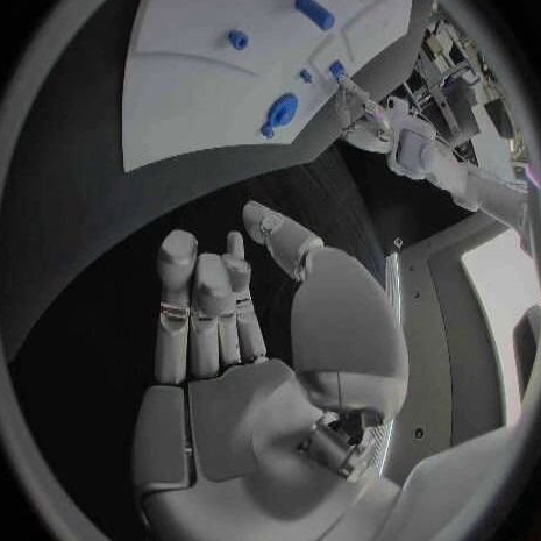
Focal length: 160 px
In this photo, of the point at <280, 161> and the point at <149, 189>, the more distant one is the point at <280, 161>.
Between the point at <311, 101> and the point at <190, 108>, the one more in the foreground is the point at <190, 108>.
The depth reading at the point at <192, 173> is 227 mm.
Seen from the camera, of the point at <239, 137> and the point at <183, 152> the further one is the point at <239, 137>.
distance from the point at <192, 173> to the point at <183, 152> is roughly 62 mm
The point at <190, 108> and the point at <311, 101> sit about 251 mm from each other.
